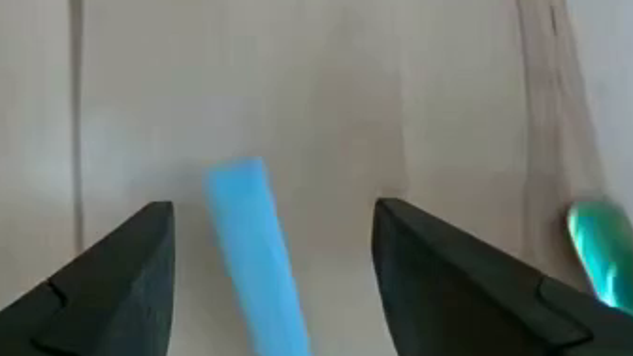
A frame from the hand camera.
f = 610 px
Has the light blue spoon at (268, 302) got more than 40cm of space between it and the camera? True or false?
False.
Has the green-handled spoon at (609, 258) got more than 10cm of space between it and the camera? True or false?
True.
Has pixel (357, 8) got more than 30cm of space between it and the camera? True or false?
False.
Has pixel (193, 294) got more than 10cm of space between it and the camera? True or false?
True.
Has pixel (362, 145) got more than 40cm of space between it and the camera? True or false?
False.
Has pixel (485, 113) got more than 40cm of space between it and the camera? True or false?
False.
